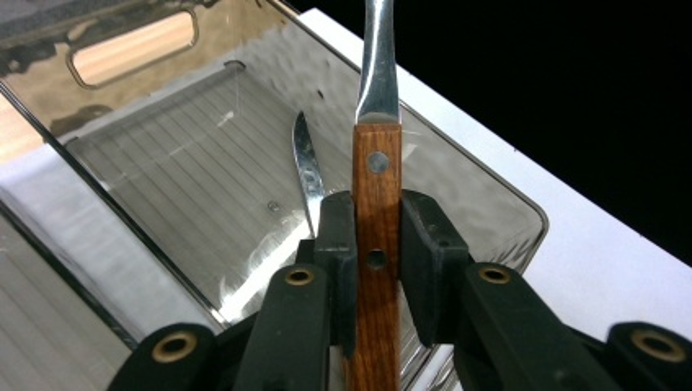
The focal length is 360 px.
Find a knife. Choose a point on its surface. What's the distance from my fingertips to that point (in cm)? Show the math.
Where the fingertips would meet: at (376, 219), depth ≈ 11.4 cm
Knife: at (376, 202), depth ≈ 9.0 cm
Ahead = object depth - fingertip depth = 9.0 - 11.4 = -2.4 cm
Right of the fingertips ≈ -0.2 cm
Down from the fingertips ≈ -0.6 cm
Total distance = √(ahead² + right² + down²) = √((-2.4)² + (-0.2)² + (-0.6)²) = 2.5 cm
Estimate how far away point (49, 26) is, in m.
0.187
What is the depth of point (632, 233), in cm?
29.3
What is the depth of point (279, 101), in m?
0.290
